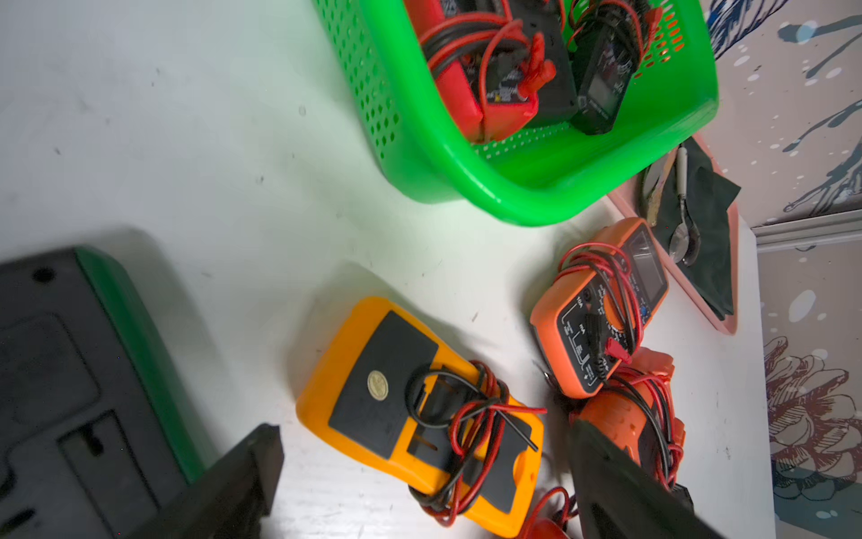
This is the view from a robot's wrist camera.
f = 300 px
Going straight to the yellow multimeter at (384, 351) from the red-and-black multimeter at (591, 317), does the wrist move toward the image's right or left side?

left

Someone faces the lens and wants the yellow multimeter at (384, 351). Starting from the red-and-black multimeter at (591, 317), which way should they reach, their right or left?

right

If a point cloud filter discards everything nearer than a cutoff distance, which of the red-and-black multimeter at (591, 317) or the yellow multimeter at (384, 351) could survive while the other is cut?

the red-and-black multimeter

